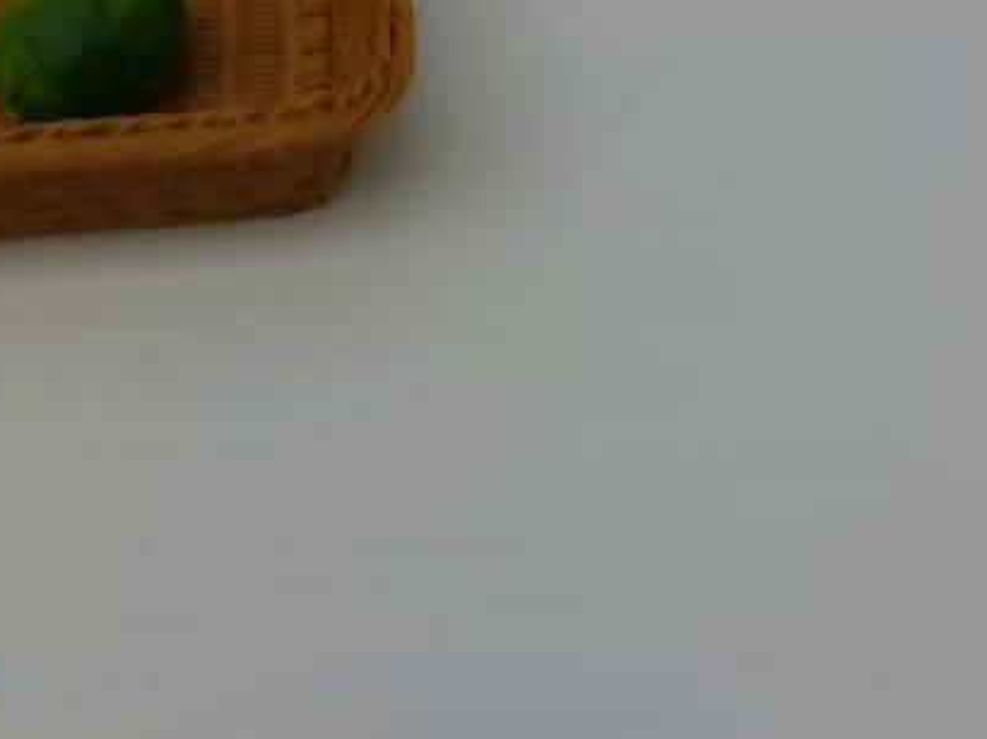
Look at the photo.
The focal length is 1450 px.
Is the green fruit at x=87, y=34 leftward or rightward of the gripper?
left
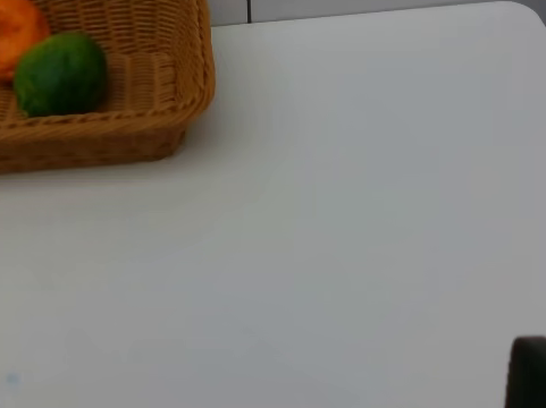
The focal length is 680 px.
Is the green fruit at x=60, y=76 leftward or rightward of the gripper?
left
